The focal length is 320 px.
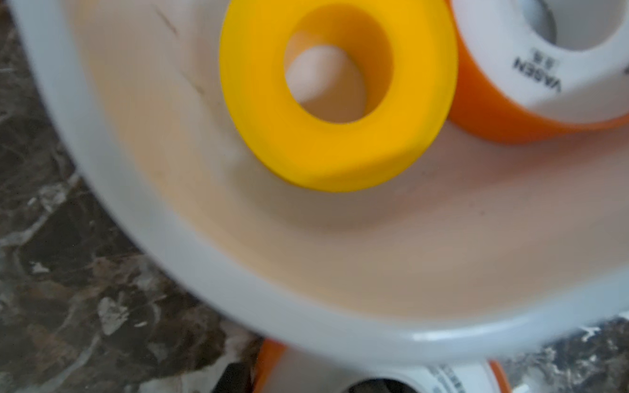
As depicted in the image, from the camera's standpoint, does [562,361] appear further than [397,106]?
Yes

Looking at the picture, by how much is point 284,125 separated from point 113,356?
8.6 cm

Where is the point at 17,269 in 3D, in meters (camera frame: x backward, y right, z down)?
(-0.093, -0.091, 0.021)

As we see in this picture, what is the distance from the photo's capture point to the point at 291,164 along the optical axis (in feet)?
0.25

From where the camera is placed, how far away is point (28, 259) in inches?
3.66

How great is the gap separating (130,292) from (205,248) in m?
0.08

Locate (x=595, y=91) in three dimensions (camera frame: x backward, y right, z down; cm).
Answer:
(-8.6, 7.2, -2.5)

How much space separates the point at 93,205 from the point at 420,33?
104 millimetres

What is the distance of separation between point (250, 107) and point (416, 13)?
1.80 inches

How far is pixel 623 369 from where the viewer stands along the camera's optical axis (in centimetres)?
11.8

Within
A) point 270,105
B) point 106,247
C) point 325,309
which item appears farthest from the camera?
point 106,247

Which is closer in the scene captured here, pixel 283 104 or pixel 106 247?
pixel 283 104

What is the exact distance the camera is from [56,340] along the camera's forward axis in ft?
0.31

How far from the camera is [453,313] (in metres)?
0.04

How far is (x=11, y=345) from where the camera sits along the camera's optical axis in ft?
0.30

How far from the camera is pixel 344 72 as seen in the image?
0.10m

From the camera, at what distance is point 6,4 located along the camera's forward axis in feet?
0.30

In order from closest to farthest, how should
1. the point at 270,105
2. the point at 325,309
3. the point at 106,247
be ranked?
the point at 325,309
the point at 270,105
the point at 106,247

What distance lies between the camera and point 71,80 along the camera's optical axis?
0.112 feet

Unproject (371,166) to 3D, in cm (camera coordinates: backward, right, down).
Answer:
(-7.9, 1.4, -0.7)

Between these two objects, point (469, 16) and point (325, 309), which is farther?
point (469, 16)

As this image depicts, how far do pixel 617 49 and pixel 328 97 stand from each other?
0.250 feet
